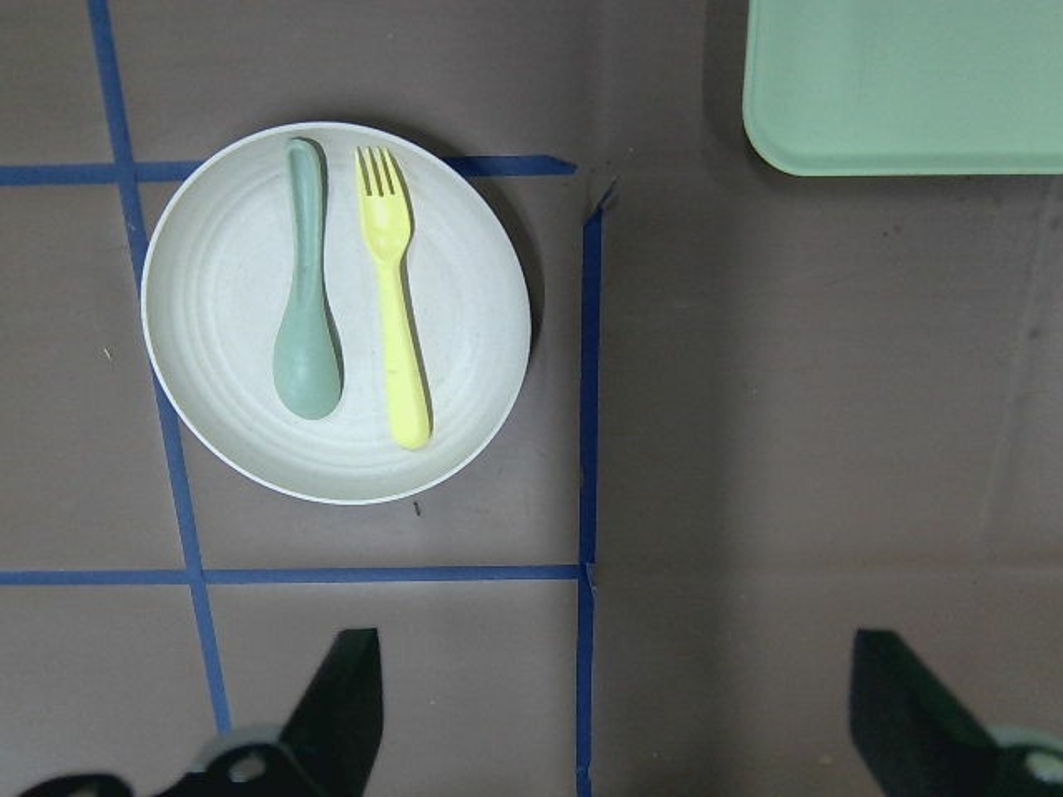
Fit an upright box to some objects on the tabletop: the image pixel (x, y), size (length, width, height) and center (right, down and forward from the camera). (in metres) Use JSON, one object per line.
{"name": "white plate", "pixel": [216, 271], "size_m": [0.199, 0.196, 0.020], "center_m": [-0.102, -0.040, 0.414]}

